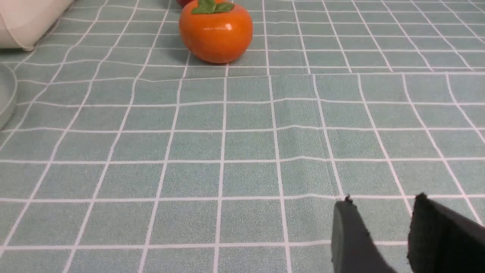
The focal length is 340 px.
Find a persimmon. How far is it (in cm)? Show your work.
Position in the image: (215, 30)
Edges: (179, 32), (253, 32)
Size in the image = 253 - 179 = 74 px
Real size: about 8.3 cm
Distance = focal length * real size / size in the image = 340 * 8.3 / 74 = 38.1 cm
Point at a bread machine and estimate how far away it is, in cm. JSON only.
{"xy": [26, 19], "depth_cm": 39.1}
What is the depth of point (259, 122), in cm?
33.5
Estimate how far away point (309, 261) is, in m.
0.231
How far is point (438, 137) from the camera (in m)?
0.318
